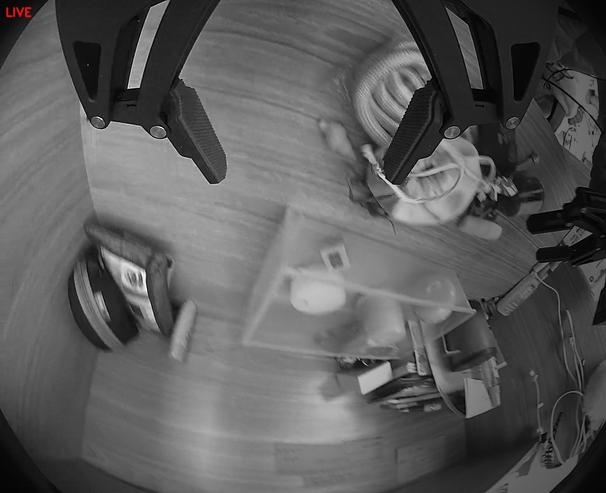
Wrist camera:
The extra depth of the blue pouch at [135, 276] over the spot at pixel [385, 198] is 5.5 cm.
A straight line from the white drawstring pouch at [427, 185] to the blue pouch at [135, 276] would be 28.4 cm long.
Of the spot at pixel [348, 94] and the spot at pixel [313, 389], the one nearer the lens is the spot at pixel [348, 94].
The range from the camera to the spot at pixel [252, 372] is 34.3 cm.
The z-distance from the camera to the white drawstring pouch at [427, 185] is 12.8 cm.
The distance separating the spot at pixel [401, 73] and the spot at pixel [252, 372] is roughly 42.9 cm.
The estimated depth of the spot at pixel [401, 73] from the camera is 11.5 cm.
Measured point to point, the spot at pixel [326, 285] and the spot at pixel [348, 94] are 18.7 cm apart.
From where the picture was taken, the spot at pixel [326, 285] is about 25.0 cm away.
